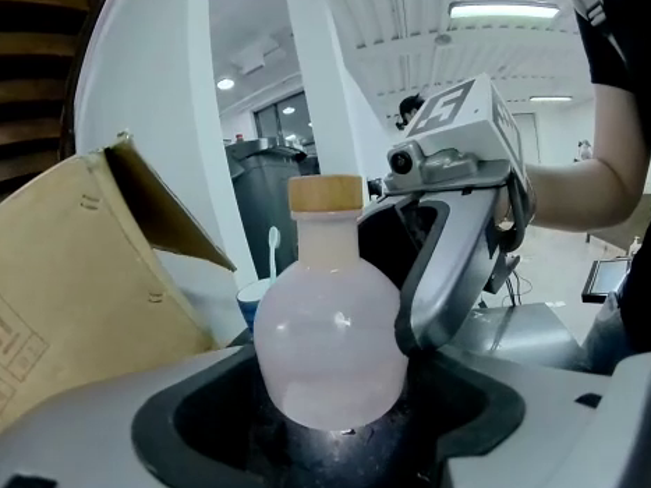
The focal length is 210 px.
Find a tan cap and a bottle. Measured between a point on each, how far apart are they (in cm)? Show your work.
Tan cap: pixel (326, 193), depth ≈ 6.4 cm
Bottle: pixel (333, 363), depth ≈ 6.2 cm
Gap across the image ≈ 5.4 cm
Depth gap = 6.4 - 6.2 = 0.2 cm
Distance = √(gap across the image² + depth gap²) = √(5.4² + 0.2²) = 5.4 cm
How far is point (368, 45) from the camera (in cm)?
216.2
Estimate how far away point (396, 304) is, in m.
0.073
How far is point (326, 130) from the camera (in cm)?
120.9
